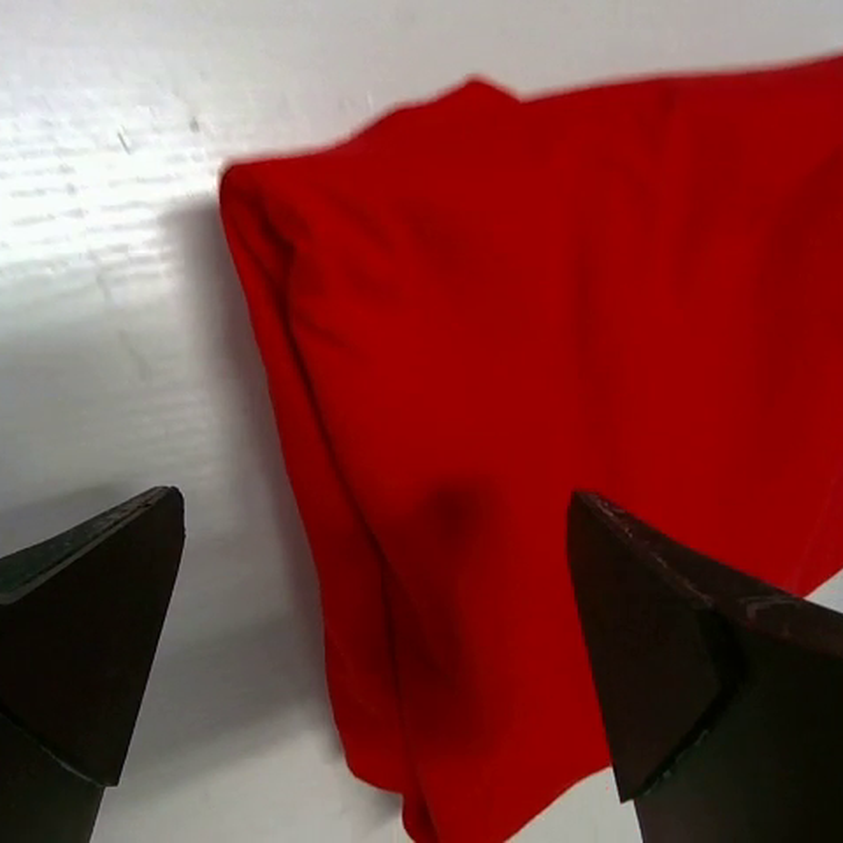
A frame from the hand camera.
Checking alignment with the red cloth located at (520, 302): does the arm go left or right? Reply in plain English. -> Looks like right.
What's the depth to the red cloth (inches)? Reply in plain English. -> About 7 inches from the camera.
